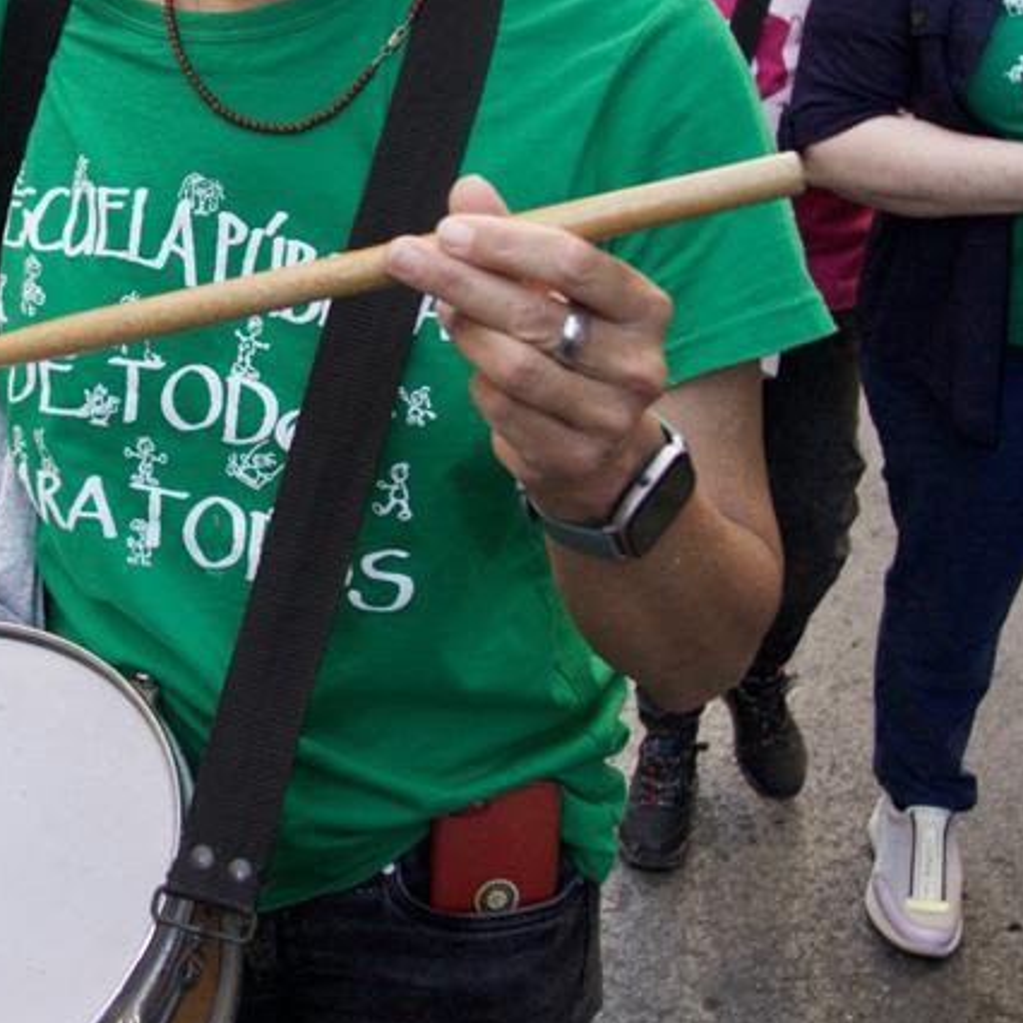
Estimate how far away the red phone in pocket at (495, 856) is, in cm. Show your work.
Edge pixels: (499, 793), (499, 916)
Real size ≈ 9.4 cm
Size in pixels = 916 - 793 = 123 px
Focal length ≈ 1920 px
Distance = focal length · real size / size in pixels = 1920 · 9.4 / 123 = 146.7 cm
